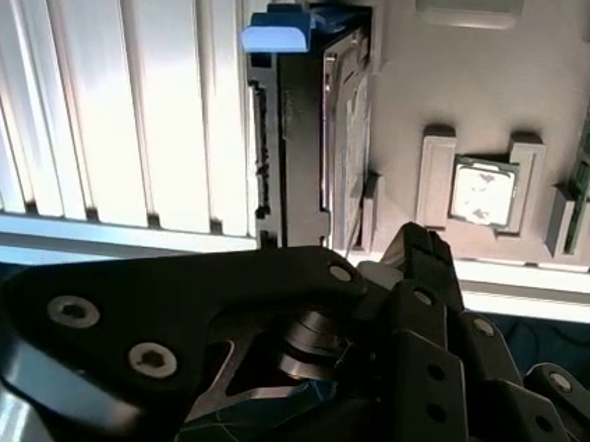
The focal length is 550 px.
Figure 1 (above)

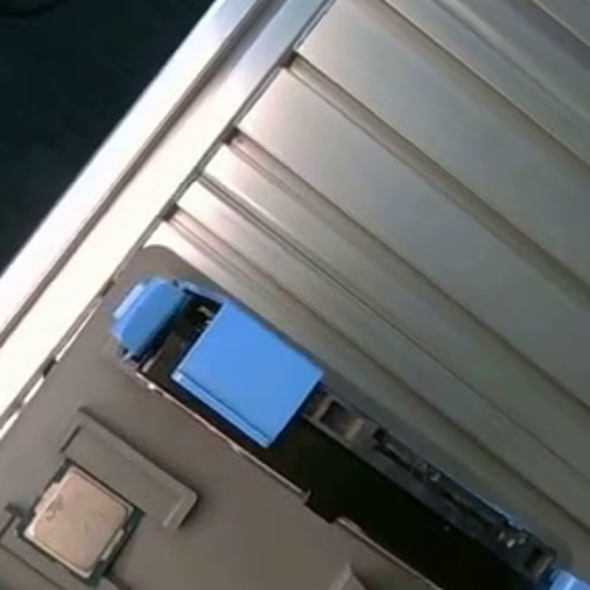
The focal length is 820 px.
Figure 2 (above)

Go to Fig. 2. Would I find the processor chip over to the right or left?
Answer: Left.
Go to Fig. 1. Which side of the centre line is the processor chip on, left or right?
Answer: Right.
